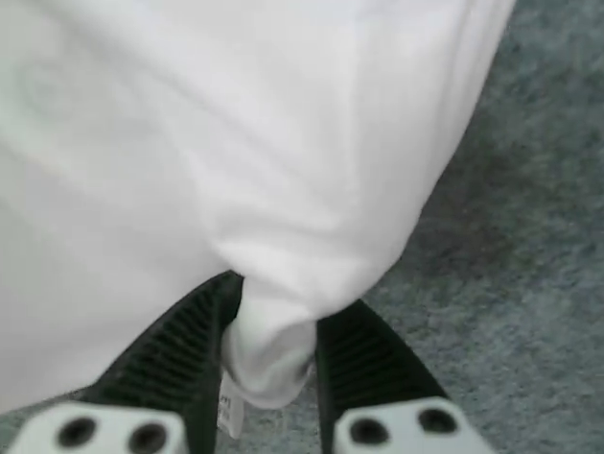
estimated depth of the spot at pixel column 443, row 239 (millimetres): 108
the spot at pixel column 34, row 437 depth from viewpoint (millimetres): 70
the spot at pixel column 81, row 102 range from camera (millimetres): 92
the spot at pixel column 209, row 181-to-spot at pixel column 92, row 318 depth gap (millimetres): 26
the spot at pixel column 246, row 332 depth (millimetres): 107
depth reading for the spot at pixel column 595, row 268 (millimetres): 114
